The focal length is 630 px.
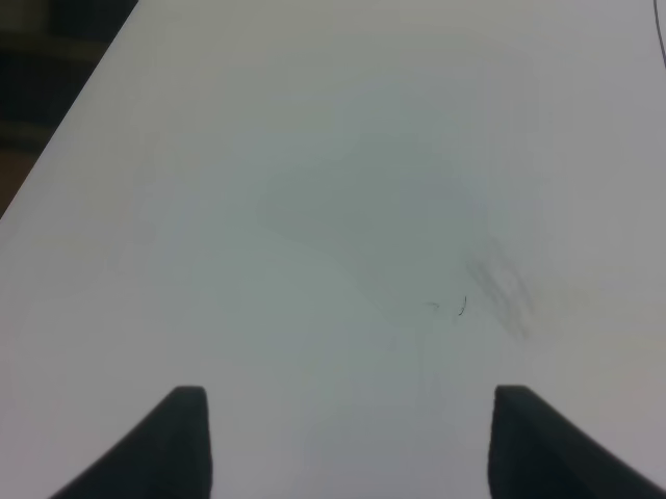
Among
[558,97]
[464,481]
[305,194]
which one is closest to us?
[464,481]

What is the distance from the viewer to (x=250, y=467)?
0.337 m

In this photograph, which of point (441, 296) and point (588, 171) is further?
point (588, 171)

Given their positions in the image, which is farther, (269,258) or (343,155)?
(343,155)

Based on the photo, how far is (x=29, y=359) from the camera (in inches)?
14.38

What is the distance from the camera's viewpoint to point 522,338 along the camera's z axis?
0.383 metres

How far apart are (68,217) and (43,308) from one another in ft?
0.218

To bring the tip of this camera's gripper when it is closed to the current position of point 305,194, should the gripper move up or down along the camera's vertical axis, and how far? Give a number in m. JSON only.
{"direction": "up", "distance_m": 0.071}

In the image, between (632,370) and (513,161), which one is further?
(513,161)

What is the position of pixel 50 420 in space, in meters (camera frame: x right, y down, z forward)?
(-0.157, 0.091, 0.347)

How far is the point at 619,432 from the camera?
0.355 m

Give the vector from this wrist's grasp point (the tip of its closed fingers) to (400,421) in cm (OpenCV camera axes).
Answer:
(3.1, 6.4, 22.9)

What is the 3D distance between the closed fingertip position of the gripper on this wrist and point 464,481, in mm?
241

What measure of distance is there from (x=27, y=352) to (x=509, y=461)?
331mm

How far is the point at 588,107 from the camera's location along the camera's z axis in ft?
1.598

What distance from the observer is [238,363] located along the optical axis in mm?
368

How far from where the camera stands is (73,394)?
355 millimetres

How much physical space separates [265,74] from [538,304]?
26.9 cm

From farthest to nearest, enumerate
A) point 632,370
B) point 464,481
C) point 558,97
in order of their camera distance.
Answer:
point 558,97
point 632,370
point 464,481

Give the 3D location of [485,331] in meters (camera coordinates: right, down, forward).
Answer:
(0.089, 0.047, 0.385)

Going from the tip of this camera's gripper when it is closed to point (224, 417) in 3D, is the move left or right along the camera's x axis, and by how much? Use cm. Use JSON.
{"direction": "left", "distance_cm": 6.7}

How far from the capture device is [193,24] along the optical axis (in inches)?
20.58

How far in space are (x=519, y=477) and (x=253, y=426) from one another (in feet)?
0.854

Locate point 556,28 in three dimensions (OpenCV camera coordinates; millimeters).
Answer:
(182, -189, 535)

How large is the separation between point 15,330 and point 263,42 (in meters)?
0.288

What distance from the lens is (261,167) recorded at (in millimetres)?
445

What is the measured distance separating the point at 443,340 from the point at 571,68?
269 mm
